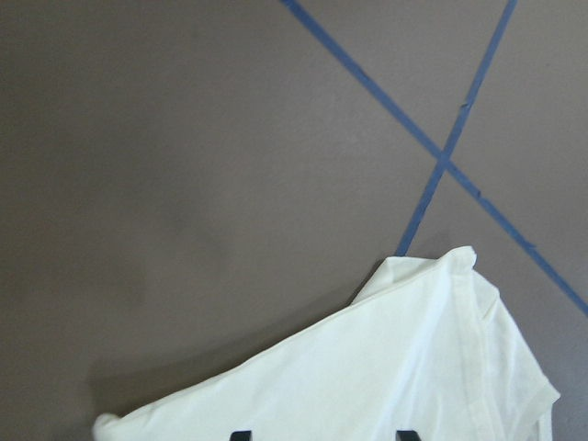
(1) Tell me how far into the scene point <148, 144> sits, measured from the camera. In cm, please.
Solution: approximately 22.9 centimetres
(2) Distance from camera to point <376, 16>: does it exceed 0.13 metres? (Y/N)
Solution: Y
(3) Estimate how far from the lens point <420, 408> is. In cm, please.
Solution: approximately 30.6 centimetres
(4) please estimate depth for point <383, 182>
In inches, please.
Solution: approximately 12.1 inches
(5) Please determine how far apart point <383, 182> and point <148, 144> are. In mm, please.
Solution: approximately 164 millimetres
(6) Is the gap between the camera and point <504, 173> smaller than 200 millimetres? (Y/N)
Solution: N
